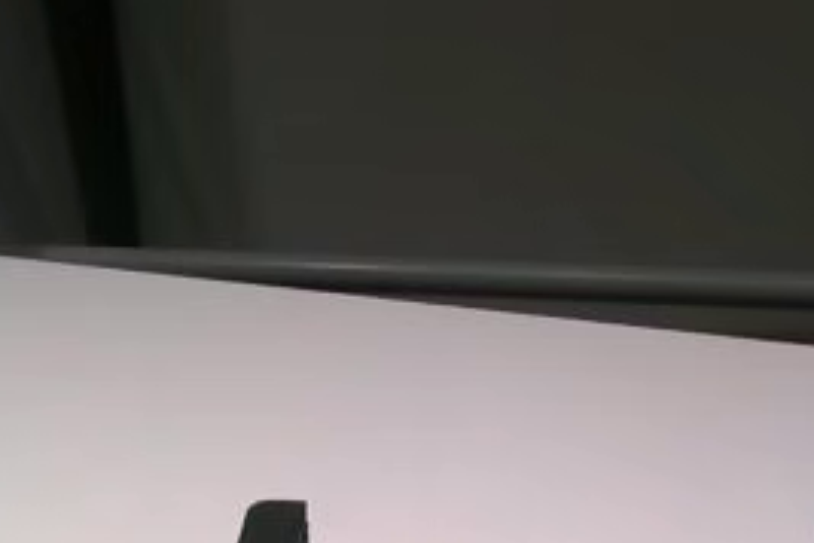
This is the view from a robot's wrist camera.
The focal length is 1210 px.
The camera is 8.5 in above the tabletop.
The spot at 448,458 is 0.0 in above the tabletop.
